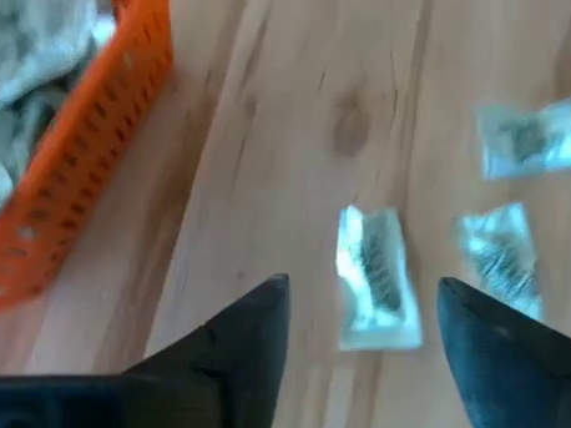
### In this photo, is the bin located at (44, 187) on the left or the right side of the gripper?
left

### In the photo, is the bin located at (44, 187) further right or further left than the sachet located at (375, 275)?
left

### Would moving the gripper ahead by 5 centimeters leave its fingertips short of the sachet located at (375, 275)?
yes

